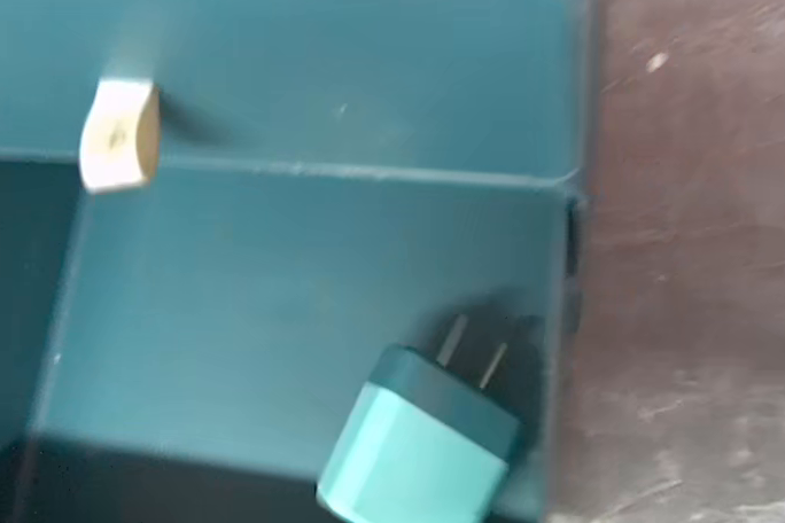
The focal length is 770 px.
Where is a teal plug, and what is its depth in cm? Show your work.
Location: (419, 462)
Endpoints: (357, 401), (506, 472)
Size in pixels = √((506 − 357)² + (472 − 401)²) = 165 px
Actual size ≈ 4.5 cm
Depth = focal length × actual size / size in pixels = 770 × 4.5 / 165 = 21.0 cm
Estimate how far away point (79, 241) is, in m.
0.292
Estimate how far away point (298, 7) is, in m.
0.127
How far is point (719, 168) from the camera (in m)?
0.315
